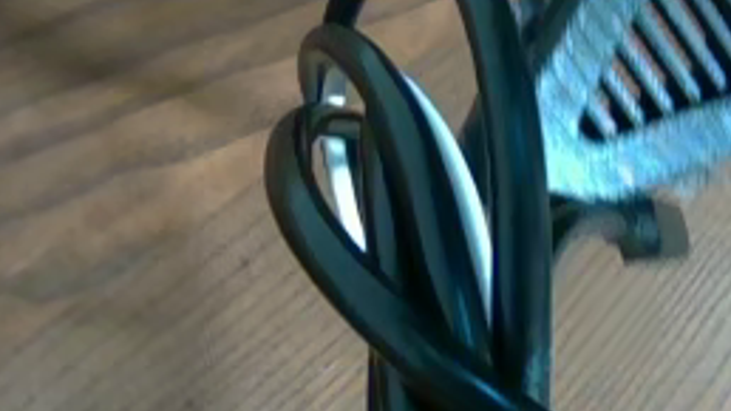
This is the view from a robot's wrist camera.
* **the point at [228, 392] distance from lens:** 238 millimetres
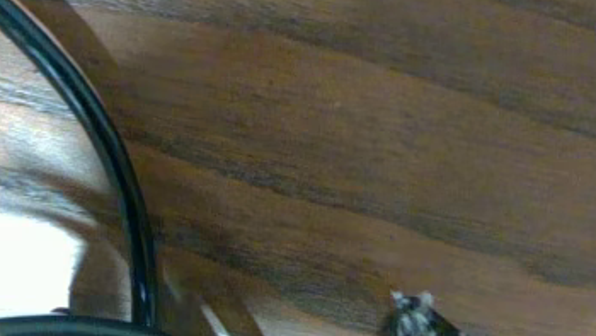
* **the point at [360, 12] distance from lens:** 90 millimetres
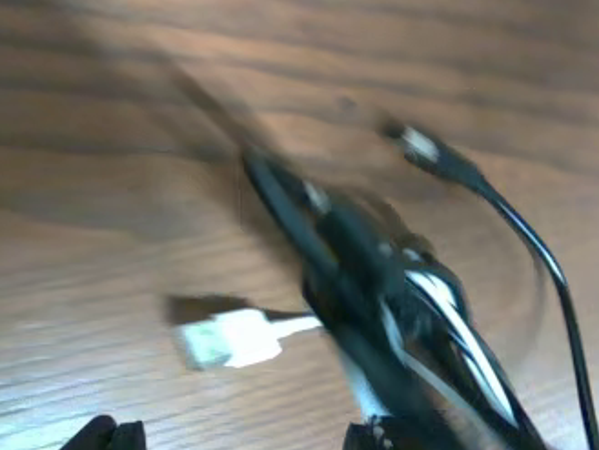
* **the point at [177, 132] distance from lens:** 158 millimetres
